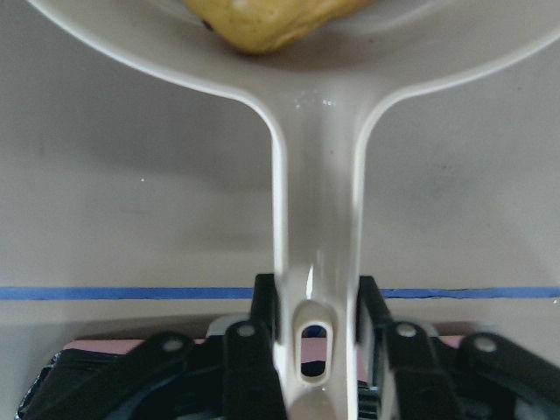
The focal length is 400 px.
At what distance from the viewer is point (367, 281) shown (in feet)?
0.497

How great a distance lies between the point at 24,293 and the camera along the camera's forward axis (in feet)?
0.723

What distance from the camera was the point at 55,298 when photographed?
22.5 centimetres

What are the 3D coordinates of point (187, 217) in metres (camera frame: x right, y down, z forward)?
(-0.050, 0.004, 0.212)

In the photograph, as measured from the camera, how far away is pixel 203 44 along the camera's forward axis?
15.6 cm

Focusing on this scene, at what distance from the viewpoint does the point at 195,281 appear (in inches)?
9.15

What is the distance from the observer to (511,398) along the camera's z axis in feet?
0.312

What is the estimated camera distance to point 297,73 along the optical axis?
0.151 m

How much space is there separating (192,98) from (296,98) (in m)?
0.060

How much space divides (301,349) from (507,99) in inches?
6.44

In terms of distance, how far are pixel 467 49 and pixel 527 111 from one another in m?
0.086

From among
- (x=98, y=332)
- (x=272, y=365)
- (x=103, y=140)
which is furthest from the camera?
(x=98, y=332)

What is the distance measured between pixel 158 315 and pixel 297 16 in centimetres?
18.2

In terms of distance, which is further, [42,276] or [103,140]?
[42,276]

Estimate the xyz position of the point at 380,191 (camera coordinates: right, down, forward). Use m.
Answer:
(0.053, -0.010, 0.221)

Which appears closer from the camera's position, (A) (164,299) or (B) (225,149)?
(B) (225,149)

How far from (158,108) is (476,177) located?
172 mm

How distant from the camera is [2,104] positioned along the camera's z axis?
0.176 m

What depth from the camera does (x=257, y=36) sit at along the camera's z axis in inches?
5.77

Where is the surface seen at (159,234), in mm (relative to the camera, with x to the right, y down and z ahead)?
(-66, 14, 215)

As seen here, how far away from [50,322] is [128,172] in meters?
0.107

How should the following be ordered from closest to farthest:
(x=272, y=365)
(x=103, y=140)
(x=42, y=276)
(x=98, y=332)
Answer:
(x=272, y=365)
(x=103, y=140)
(x=42, y=276)
(x=98, y=332)
